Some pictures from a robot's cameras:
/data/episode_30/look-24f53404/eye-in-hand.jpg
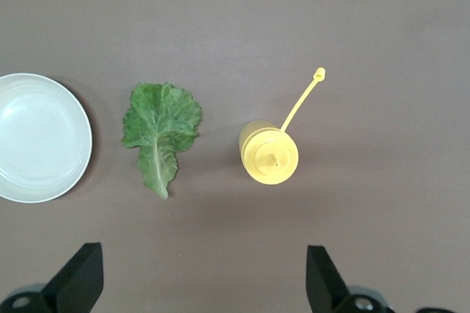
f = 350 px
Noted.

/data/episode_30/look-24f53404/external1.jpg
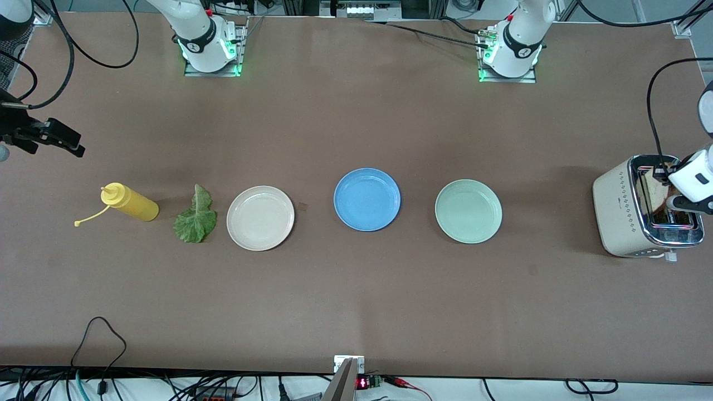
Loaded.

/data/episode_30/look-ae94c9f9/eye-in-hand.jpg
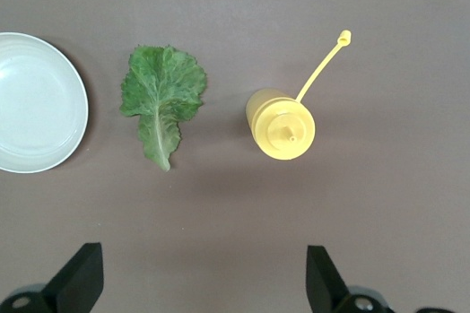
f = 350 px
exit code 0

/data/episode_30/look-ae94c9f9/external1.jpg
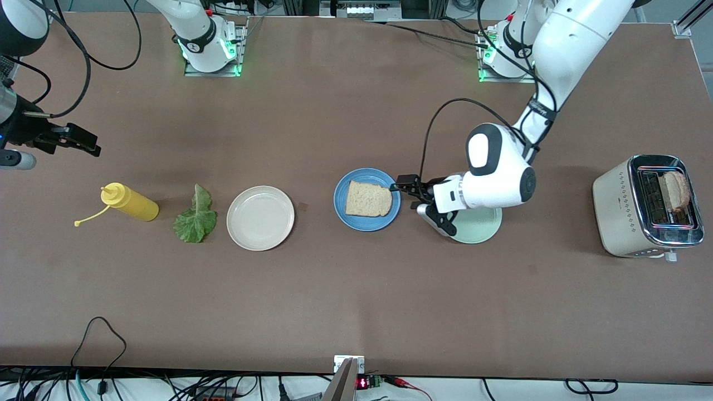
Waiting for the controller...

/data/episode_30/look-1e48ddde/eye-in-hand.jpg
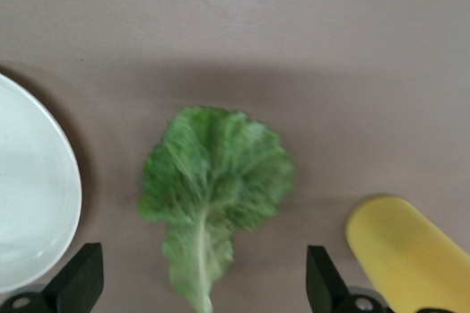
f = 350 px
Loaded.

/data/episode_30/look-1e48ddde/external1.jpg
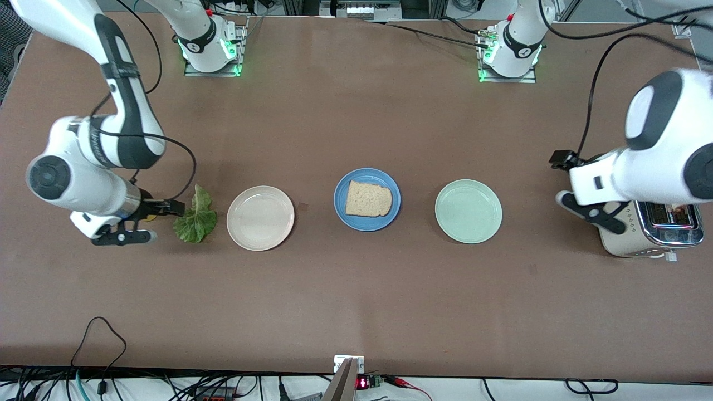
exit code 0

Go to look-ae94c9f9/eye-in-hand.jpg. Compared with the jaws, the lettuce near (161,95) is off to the left.
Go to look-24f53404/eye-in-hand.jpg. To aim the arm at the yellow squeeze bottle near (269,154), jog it 55 mm right and 5 mm up.
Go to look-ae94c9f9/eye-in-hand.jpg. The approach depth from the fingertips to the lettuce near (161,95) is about 336 mm.
